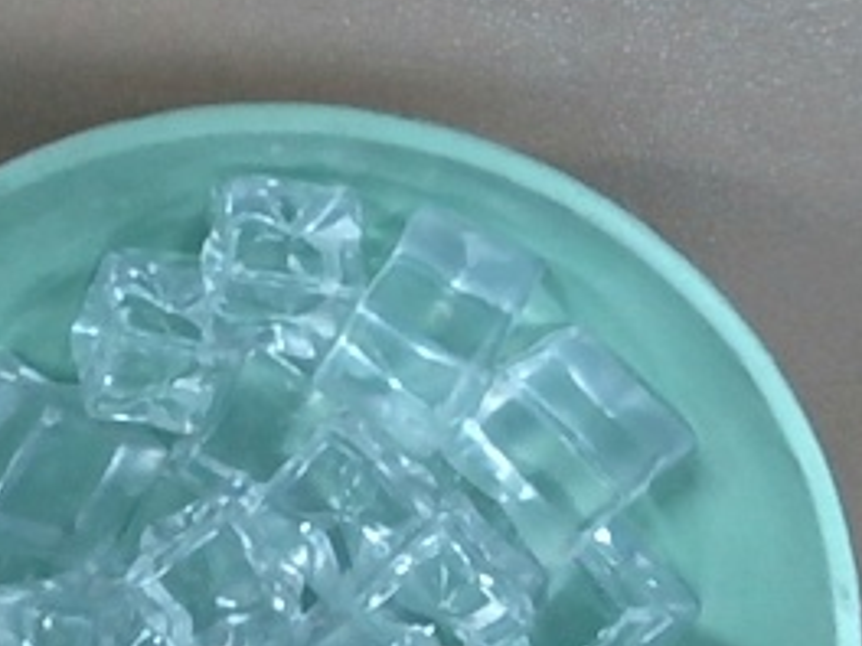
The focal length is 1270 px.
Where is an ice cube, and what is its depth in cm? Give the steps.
Position in the image: (426, 327)
Edge pixels: (365, 293), (487, 362)
Size in the image = √((487 - 365)² + (362 - 293)²) = 140 px
Actual size ≈ 1.8 cm
Distance = focal length · actual size / size in the image = 1270 · 1.8 / 140 = 16.3 cm
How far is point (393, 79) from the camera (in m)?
0.185
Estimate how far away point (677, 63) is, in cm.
18.4
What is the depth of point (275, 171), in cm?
15.5
